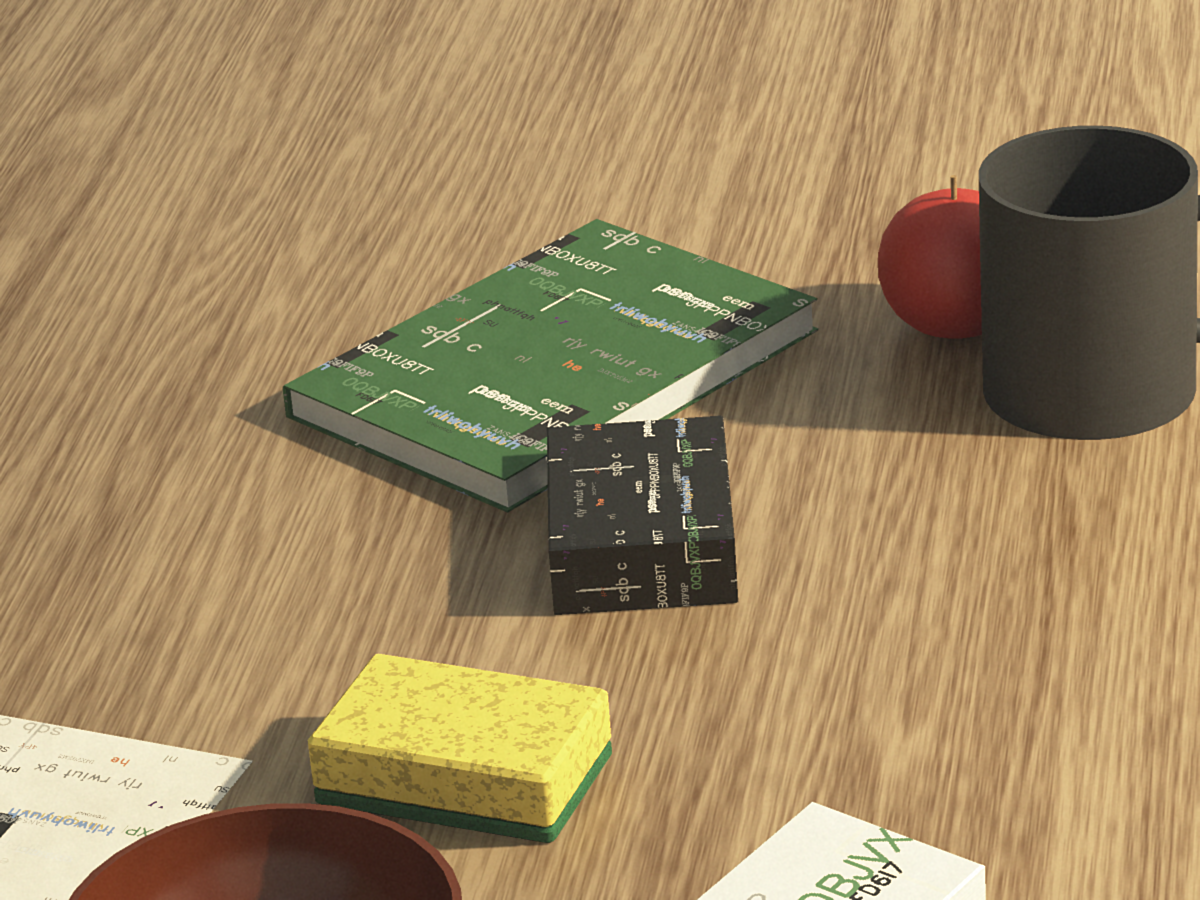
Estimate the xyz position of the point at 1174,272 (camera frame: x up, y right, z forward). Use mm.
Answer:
(69, 223, 1540)

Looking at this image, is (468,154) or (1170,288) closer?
(1170,288)

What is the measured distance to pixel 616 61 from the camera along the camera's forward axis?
1.910 meters

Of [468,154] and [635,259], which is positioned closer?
[635,259]

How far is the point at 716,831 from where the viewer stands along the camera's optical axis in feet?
4.427

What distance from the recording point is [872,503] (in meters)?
1.532

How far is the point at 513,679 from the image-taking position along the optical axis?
1389 millimetres

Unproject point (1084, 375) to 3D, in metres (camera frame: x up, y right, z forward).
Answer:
(0.029, 0.189, 1.549)

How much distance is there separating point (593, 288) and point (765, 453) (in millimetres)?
140

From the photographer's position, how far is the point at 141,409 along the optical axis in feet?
5.372

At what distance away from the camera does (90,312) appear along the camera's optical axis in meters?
1.717

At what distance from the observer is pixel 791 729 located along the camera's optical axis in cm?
140.0

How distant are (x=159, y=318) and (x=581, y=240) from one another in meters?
0.185

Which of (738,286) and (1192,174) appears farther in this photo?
(738,286)

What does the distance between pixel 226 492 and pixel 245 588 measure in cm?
7.5

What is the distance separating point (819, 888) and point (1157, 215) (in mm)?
425

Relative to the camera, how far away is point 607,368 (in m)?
1.609
